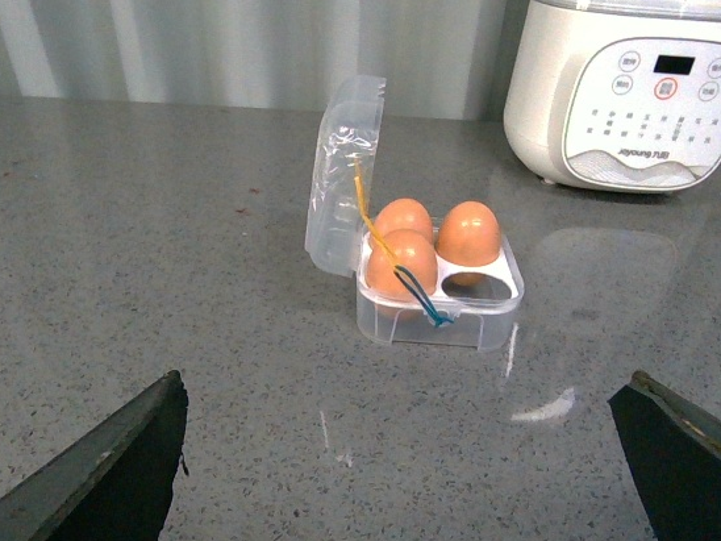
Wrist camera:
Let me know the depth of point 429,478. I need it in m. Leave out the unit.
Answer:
0.234
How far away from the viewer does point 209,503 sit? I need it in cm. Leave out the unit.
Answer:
21.7
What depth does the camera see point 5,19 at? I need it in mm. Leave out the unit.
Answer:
685
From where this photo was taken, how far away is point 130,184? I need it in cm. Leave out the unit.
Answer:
49.4
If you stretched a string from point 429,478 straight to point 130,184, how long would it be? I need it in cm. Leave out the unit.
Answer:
40.0
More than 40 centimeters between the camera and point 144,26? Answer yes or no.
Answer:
yes
